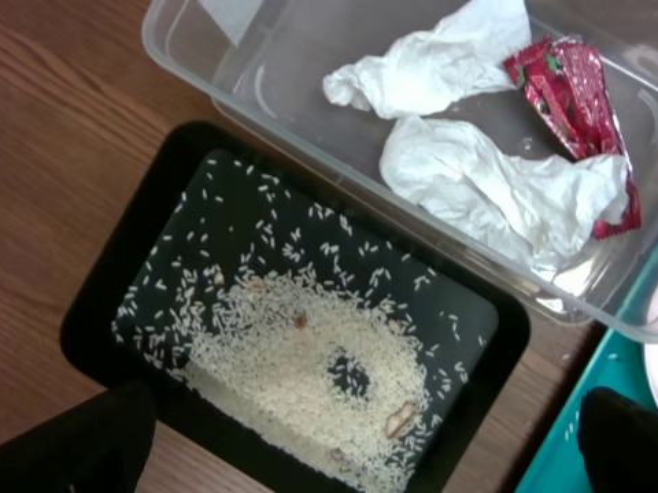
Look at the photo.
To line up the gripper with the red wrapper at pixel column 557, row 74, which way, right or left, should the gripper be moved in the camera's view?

right

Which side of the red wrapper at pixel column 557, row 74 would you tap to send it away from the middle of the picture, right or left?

left

